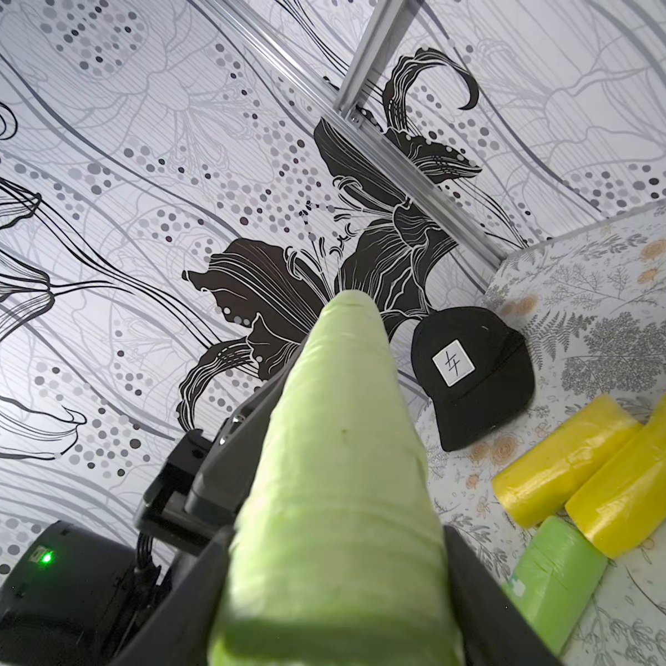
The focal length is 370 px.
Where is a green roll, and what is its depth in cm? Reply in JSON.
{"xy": [550, 586], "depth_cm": 28.7}
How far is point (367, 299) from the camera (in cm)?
16.8
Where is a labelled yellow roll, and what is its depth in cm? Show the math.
Pixel: (536, 484)
Opposite edges: (506, 509), (627, 414)
Apparent span = √((627 - 506)² + (509 - 414)²) = 154 px
True span ≈ 13.3 cm
Distance = focal length · true span / apparent span = 370 · 13.3 / 154 = 32.0 cm
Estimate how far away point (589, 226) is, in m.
0.60
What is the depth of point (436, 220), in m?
0.78
